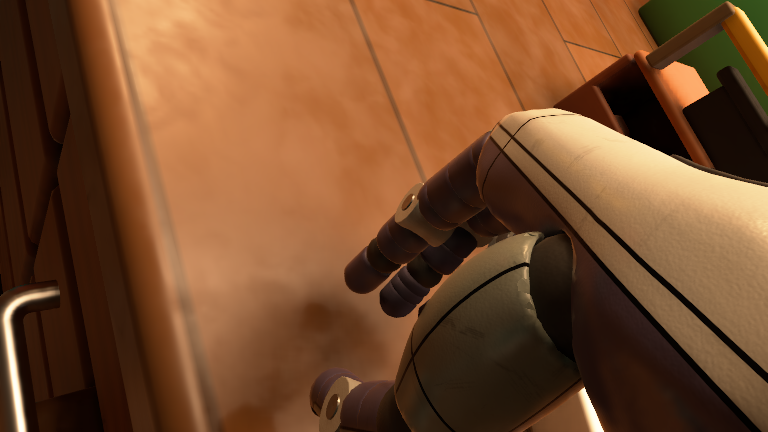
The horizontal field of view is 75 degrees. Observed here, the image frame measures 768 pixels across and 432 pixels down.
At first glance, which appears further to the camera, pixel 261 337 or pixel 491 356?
pixel 261 337

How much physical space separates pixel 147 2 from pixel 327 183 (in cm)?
11.0

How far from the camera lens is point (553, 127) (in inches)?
4.18

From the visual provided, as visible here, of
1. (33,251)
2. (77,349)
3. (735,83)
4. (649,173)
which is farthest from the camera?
(33,251)

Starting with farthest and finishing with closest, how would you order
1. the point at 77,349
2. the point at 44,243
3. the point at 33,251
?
the point at 33,251
the point at 44,243
the point at 77,349

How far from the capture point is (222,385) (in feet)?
0.542

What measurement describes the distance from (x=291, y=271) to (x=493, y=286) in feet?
0.424

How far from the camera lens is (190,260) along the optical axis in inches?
6.97

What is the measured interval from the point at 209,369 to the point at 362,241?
0.291 ft

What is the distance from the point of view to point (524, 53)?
42.8 centimetres

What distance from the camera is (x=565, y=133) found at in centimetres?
10.2

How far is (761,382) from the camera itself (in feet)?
0.161

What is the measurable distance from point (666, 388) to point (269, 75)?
22.0 centimetres

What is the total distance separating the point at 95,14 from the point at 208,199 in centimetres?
8.8

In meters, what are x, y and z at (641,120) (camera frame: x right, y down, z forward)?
(0.242, -0.090, 0.467)

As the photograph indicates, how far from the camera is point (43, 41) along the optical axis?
0.384 m

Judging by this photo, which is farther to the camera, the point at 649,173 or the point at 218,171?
the point at 218,171

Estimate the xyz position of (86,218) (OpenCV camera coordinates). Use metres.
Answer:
(-0.192, 0.002, 0.321)

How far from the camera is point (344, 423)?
12.5 centimetres

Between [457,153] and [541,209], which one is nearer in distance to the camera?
[541,209]

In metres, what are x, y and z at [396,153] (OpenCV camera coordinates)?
(0.007, -0.034, 0.270)

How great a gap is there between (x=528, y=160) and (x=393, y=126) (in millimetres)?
181

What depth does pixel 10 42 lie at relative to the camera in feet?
1.729
